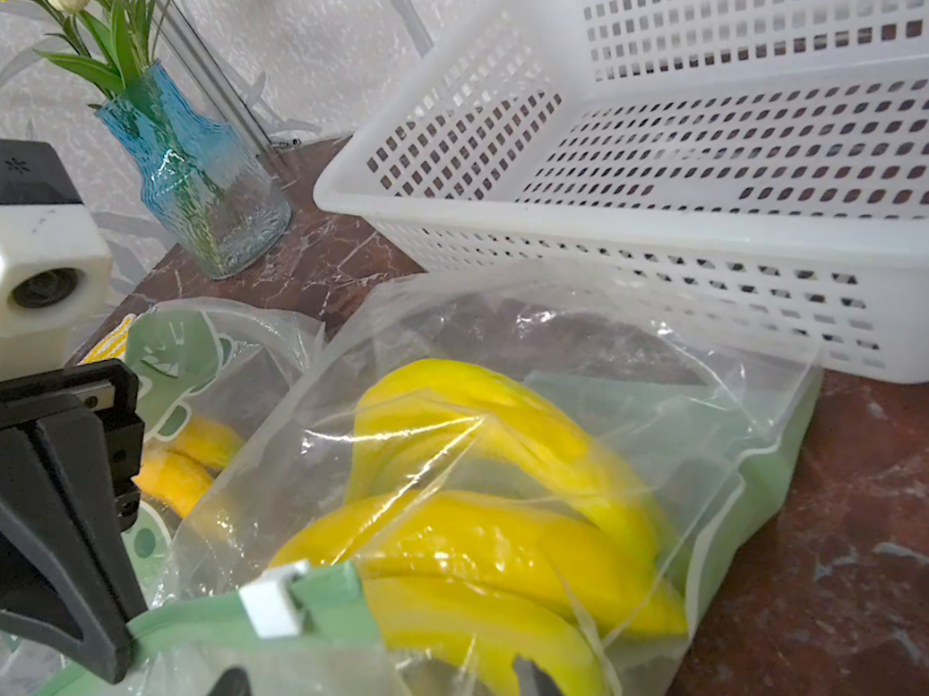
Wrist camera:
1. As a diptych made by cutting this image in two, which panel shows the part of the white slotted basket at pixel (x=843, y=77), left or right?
right
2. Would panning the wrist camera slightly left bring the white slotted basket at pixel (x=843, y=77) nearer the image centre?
no
